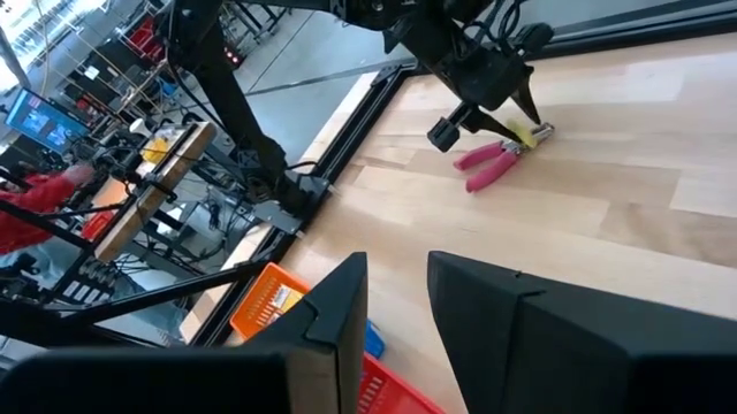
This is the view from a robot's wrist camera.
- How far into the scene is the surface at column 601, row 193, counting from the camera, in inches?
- About 15.7 inches.
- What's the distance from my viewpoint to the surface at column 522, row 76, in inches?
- Depth: 16.8 inches.
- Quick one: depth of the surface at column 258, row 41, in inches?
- It's about 224.1 inches away.
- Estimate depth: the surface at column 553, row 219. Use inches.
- Close to 16.4 inches.
